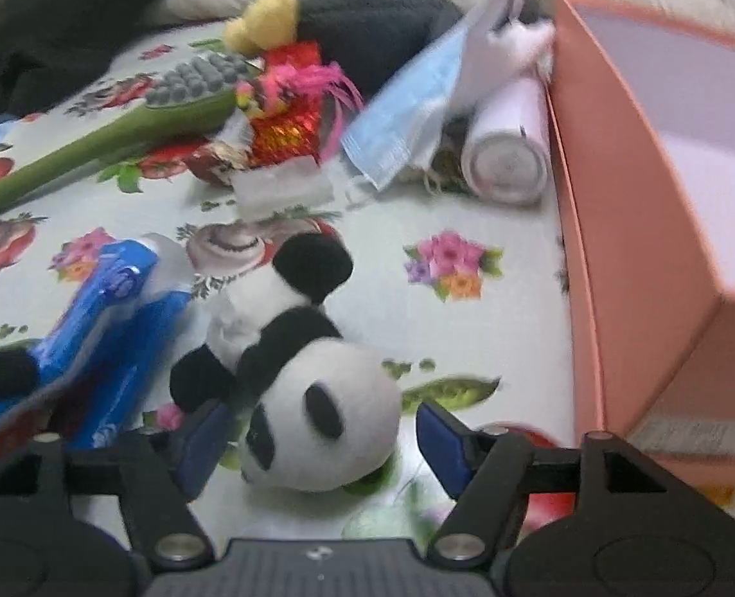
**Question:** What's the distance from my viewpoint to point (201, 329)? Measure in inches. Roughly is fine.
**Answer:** Roughly 10 inches.

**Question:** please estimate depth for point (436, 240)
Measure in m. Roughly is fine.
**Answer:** Roughly 0.29 metres.

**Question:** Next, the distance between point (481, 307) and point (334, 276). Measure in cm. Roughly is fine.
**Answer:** Roughly 10 centimetres.

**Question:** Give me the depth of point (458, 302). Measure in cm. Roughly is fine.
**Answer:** Roughly 26 centimetres.

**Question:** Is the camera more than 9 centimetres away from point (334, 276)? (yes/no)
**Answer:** Yes.

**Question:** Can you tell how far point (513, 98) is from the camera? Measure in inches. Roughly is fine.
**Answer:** Roughly 12 inches.

